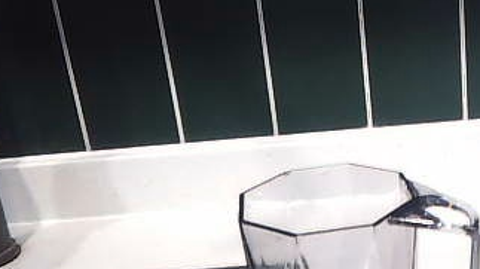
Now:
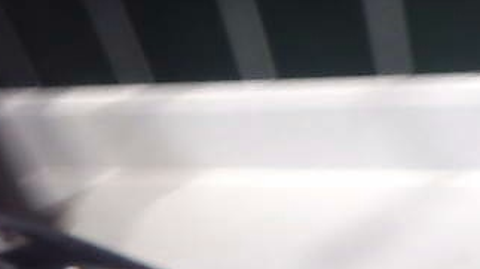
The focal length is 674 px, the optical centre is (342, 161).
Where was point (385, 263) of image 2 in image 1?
hidden
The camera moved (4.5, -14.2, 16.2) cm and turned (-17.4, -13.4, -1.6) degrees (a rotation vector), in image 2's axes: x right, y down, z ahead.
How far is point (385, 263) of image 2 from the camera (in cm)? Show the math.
In image 1: hidden, so can't triangulate
Depth: about 32.6 cm
